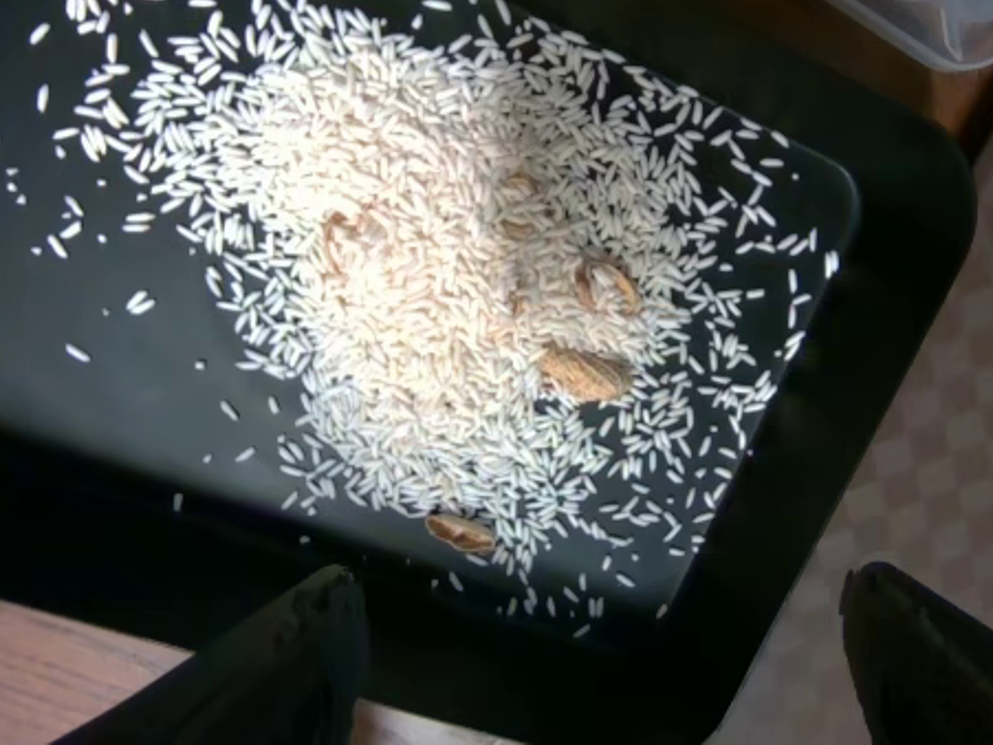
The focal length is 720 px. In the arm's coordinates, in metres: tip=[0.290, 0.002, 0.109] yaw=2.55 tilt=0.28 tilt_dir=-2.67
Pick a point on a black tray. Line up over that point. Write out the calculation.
Black tray: pixel (29, 523)
Spot straight below the gripper: (542, 384)
Offset right in the image ~ -0.133 m
Offset up in the image ~ -0.032 m
Image right, in the arm's axes = (cos(yaw), sin(yaw)) = (cos(2.55), sin(2.55)) = (-0.830, 0.558)
Image up, in the arm's axes = (-sin(yaw), cos(yaw)) = (-0.558, -0.830)
Move = offset right * image right + offset up * image up = -0.133 * (-0.830, 0.558) + (-0.032) * (-0.558, -0.830) = (0.128, -0.048) m
Goal = tip + move = (0.290, 0.002) + (0.128, -0.048) = (0.418, -0.046) m
Length of the move = sqrt(0.128**2 + (-0.048)**2) = 0.137 m
Already lined up (within 0.02 m)? 0.137 >= 0.02, so no
